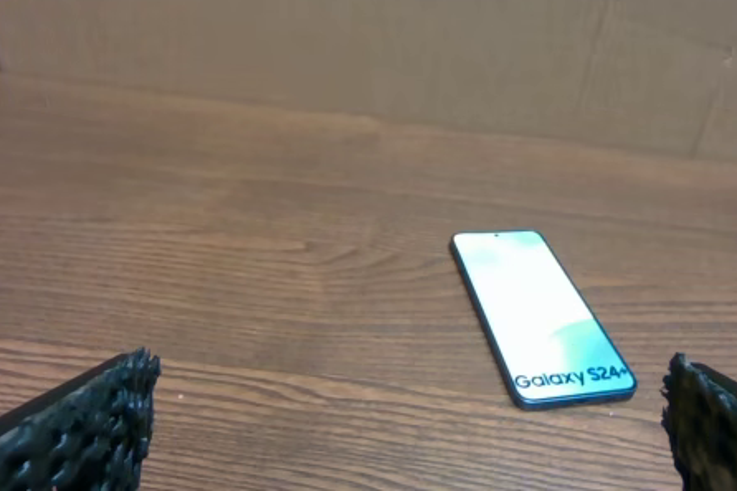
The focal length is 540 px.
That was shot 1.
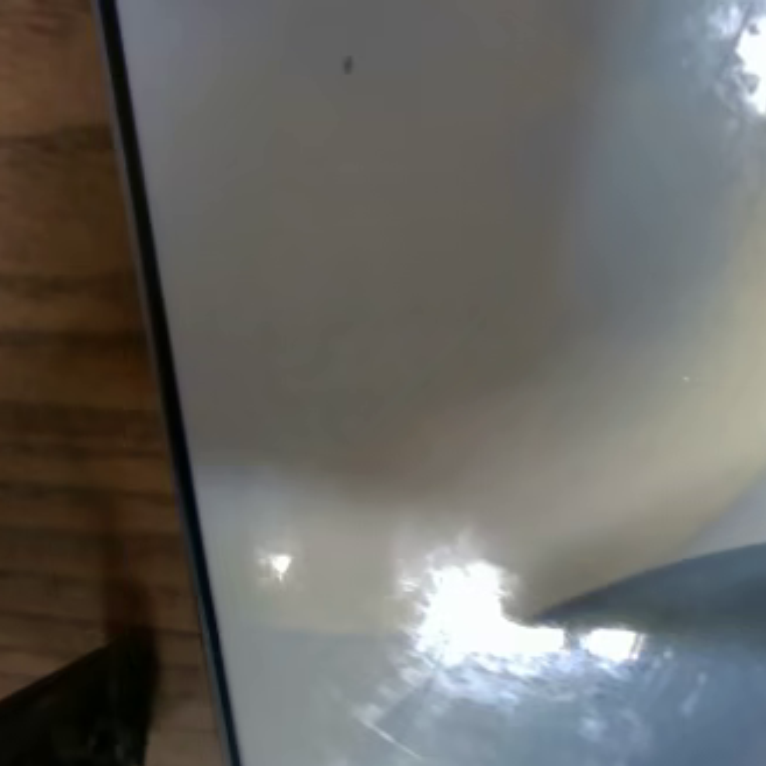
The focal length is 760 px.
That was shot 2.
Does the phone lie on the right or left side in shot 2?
Right
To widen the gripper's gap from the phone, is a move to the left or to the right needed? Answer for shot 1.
Left
